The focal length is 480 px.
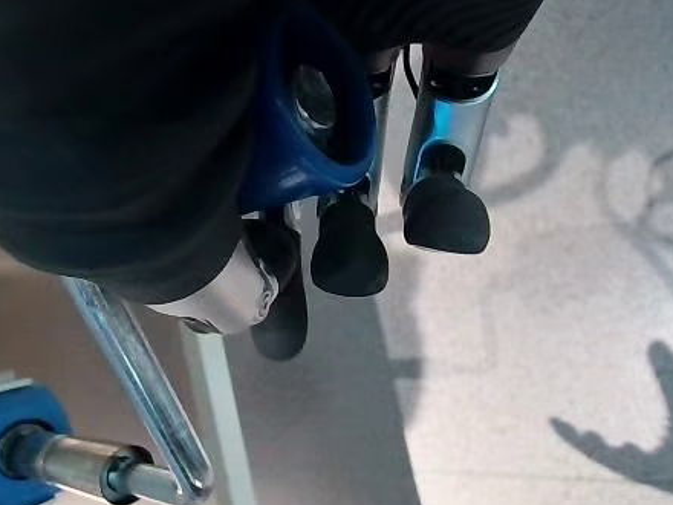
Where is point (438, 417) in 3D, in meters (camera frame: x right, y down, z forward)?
(0.114, 0.185, 0.538)

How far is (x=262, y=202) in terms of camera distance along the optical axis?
0.09 m

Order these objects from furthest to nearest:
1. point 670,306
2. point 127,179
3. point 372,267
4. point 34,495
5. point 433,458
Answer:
point 433,458, point 670,306, point 34,495, point 372,267, point 127,179

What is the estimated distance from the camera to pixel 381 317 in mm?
578

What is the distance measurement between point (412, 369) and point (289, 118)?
20.12 inches

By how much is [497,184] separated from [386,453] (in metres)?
0.33

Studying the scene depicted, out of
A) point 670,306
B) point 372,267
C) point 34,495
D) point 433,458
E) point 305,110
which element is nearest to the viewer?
point 305,110

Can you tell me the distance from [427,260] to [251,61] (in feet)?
1.62

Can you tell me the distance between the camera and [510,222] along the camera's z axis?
0.49 meters

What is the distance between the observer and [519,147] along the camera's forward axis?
1.611ft

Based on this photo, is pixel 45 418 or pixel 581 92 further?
pixel 581 92

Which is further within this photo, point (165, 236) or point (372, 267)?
point (372, 267)

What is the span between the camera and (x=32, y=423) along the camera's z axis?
0.722 feet

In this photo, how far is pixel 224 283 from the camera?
84mm

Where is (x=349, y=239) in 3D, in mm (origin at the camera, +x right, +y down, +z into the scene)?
(3, -3, 121)

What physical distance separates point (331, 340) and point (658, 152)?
38.1 centimetres

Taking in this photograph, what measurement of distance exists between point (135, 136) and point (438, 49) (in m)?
0.07

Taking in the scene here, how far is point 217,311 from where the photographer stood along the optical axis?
89 mm

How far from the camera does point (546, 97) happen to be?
0.48 meters

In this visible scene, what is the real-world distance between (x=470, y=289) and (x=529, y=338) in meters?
0.07

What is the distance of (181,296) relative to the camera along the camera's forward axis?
0.08 m

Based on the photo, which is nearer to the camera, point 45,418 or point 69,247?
point 69,247

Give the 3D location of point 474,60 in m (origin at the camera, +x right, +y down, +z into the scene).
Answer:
(0.029, -0.040, 0.110)
